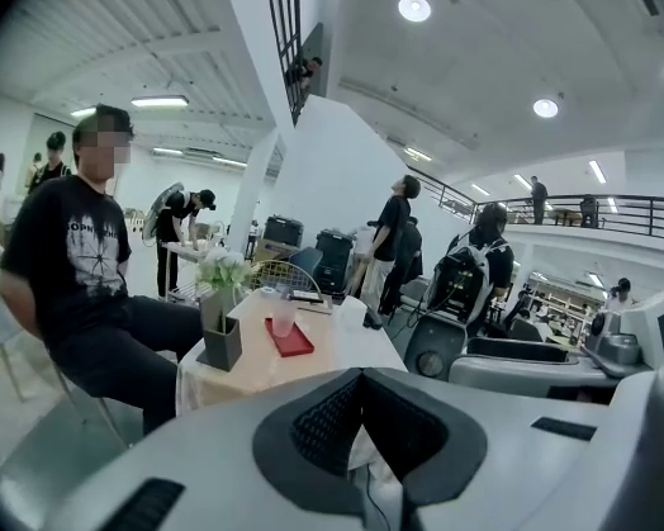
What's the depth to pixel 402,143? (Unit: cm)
474.8 cm
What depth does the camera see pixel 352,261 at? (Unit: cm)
319.2 cm
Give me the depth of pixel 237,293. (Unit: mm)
1045 mm
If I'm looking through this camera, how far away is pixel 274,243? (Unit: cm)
266.9 cm
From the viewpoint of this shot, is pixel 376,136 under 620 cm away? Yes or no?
yes
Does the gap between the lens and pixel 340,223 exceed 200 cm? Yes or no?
yes
